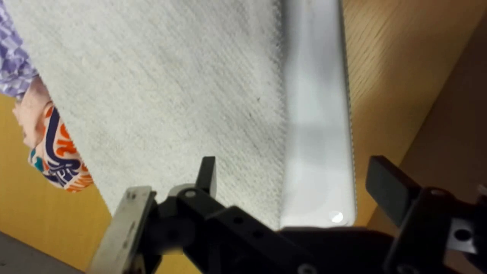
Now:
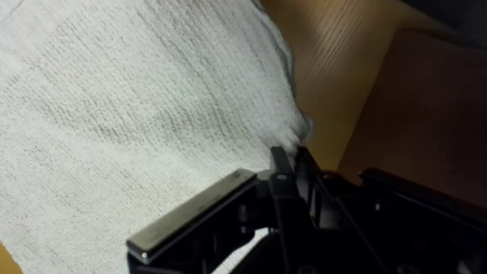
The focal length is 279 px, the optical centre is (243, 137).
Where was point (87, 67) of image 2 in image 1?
out of view
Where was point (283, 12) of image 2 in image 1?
out of view
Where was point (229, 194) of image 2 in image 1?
on the gripper
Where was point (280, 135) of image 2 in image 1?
moved
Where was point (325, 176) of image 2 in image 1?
on the gripper
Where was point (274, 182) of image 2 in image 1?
on the gripper
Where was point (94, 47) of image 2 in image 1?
out of view
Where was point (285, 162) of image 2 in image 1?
on the gripper
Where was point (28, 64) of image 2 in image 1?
out of view
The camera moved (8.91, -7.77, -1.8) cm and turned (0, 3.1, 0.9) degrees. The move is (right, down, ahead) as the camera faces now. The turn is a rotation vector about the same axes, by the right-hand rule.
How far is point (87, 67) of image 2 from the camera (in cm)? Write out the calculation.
Same point in image 1: out of view, so can't triangulate
Depth by eye ~ 20.3 cm
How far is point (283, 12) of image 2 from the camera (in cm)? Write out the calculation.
Same point in image 1: out of view, so can't triangulate
Depth by eye ~ 31.7 cm
